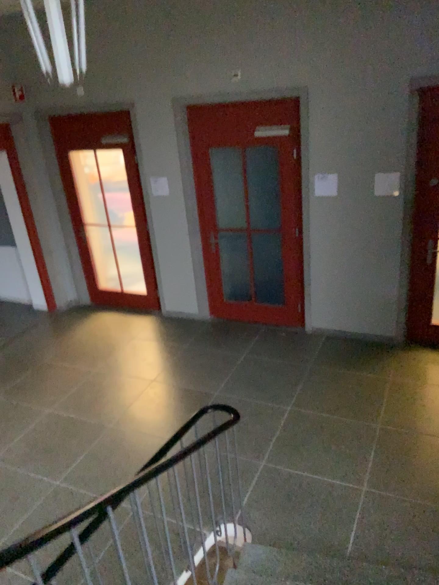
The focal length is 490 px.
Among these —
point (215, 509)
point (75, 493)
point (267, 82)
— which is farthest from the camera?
point (267, 82)

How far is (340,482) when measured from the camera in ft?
11.1

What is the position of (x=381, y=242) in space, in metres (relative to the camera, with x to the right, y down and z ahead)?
(1.54, -0.41, 4.62)

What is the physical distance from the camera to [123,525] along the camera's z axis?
2.80 m

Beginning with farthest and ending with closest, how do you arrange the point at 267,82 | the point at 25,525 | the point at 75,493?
the point at 267,82, the point at 75,493, the point at 25,525

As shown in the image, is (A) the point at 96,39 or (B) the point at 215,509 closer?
(B) the point at 215,509

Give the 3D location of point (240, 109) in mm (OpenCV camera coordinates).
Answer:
(209, -1707, 4734)

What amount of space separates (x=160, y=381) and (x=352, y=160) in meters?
2.74

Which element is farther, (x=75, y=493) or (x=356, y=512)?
(x=75, y=493)

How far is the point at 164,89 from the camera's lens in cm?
493

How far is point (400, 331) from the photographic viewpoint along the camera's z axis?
4848 mm

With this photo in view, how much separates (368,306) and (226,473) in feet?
8.27

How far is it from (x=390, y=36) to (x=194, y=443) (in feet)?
11.7

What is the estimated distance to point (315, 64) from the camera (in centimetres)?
425

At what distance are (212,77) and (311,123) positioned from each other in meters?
1.05

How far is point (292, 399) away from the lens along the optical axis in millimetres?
4234

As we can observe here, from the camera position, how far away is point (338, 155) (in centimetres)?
447

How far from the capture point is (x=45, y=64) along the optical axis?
2770 mm

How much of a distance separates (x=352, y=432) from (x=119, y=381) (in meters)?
2.25

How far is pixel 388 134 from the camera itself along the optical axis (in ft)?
13.9

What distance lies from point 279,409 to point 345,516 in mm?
1149

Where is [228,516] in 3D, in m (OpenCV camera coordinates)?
(0.06, 1.41, 3.00)
